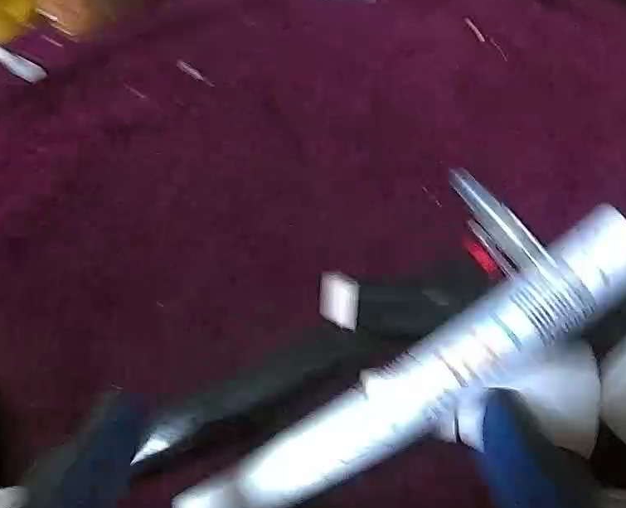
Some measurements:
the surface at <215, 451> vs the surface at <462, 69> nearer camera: surface at <215, 451>
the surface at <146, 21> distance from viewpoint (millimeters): 315
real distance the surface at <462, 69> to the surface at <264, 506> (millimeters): 212
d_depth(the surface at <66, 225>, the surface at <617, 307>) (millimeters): 78
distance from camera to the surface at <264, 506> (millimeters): 126
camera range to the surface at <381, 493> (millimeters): 133
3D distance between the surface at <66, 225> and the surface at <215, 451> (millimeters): 129
